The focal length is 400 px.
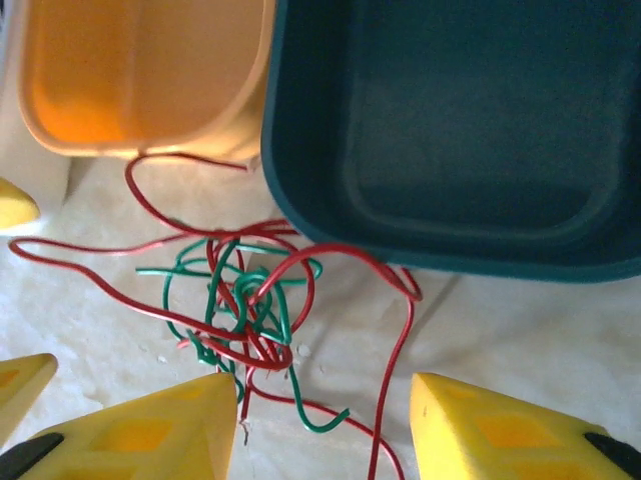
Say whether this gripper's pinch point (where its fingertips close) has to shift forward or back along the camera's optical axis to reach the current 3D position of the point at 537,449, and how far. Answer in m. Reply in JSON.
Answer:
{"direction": "back", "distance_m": 0.033}

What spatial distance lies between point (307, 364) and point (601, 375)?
141 millimetres

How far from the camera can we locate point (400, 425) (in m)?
0.202

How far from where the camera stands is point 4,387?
0.119 metres

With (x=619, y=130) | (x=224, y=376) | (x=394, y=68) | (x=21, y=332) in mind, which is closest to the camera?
(x=224, y=376)

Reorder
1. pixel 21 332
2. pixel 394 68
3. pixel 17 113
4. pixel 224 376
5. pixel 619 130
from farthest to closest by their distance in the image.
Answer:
1. pixel 21 332
2. pixel 17 113
3. pixel 394 68
4. pixel 619 130
5. pixel 224 376

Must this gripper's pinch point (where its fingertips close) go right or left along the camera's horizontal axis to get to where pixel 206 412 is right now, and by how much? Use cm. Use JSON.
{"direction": "left", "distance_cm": 2.1}

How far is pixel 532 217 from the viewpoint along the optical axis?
0.184m

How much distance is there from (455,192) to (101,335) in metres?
0.250

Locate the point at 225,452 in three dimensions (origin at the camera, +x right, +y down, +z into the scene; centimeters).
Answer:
(-2.1, 4.5, 8.5)

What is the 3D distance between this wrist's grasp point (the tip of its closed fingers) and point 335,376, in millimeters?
128

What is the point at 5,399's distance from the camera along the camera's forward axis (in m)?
0.117

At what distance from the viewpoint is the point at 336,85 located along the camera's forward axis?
214mm

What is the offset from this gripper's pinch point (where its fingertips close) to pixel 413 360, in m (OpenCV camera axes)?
(0.047, 0.024, 0.109)

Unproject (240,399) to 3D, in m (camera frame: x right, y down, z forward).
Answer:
(-0.047, 0.091, 0.230)

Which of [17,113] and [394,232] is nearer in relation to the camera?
[394,232]

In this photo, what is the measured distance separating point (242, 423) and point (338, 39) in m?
0.225

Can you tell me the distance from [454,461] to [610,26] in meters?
0.209

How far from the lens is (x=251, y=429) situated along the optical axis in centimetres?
22.9

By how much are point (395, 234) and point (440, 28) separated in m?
0.111

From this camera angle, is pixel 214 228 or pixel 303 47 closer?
pixel 303 47

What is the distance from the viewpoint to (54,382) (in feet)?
0.934

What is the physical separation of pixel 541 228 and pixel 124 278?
0.837 feet

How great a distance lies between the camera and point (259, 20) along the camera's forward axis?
0.797 feet

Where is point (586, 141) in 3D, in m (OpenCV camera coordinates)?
(0.122, -0.047, 0.179)

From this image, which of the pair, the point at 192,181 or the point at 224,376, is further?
the point at 192,181

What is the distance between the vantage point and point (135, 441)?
0.232 feet
